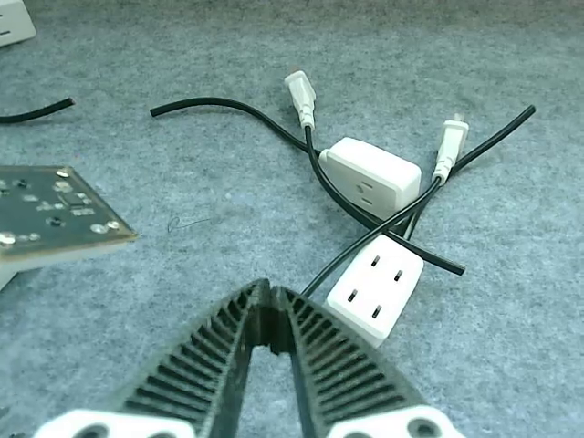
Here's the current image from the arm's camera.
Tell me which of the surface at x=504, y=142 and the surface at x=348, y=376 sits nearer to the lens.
the surface at x=348, y=376
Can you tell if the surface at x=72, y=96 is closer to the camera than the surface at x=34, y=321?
no
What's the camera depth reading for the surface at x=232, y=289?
19.4 centimetres
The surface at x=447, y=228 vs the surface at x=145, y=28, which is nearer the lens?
the surface at x=447, y=228
